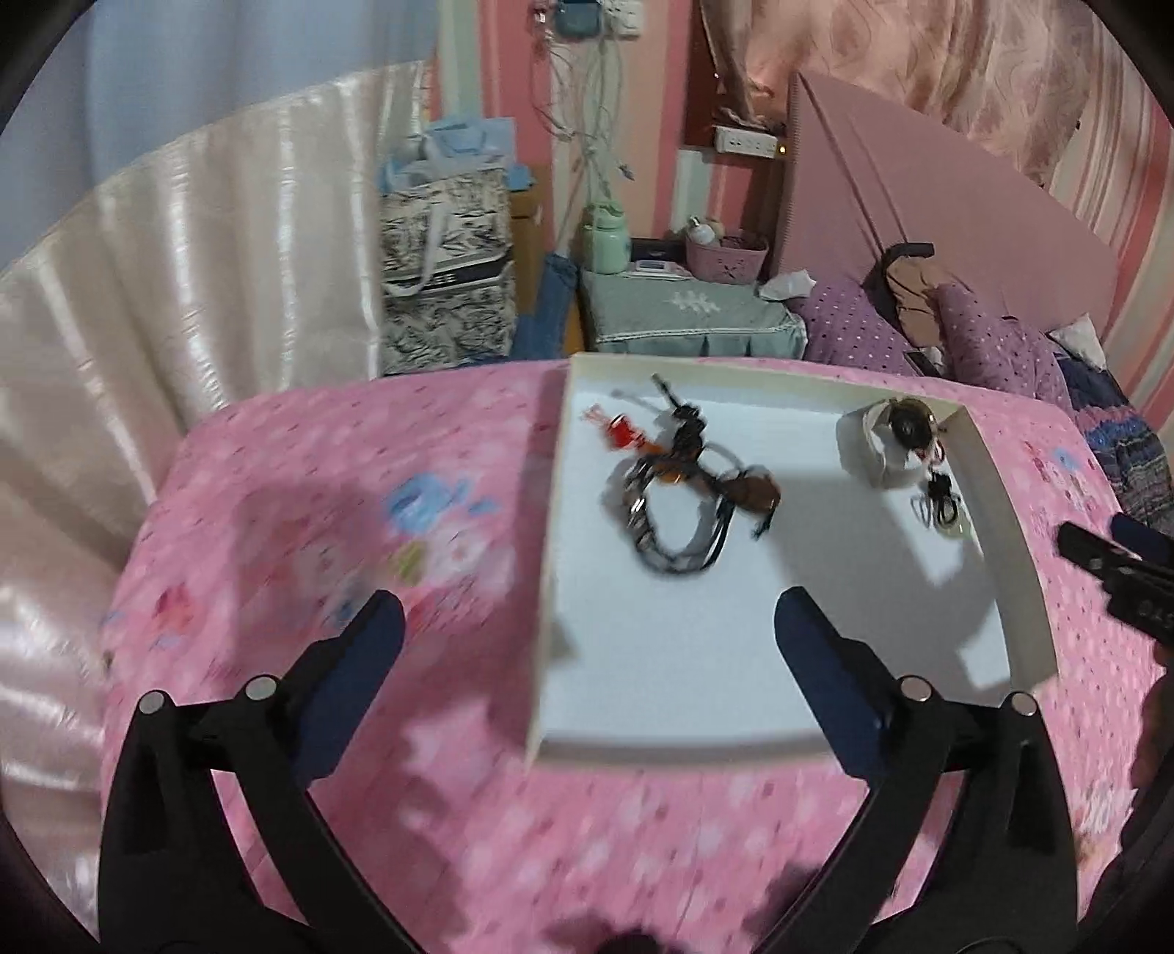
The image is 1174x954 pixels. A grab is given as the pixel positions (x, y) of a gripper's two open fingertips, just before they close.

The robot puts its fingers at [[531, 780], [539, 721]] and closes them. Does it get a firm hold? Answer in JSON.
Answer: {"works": false, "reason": "misses"}

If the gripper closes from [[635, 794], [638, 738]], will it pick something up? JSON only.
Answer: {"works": true}

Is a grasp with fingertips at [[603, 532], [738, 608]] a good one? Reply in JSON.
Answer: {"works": false, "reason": "slips"}

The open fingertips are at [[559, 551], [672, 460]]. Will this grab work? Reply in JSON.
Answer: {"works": false, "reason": "finger_hits_object"}

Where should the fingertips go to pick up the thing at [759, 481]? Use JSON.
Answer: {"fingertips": [[625, 457], [746, 539]]}

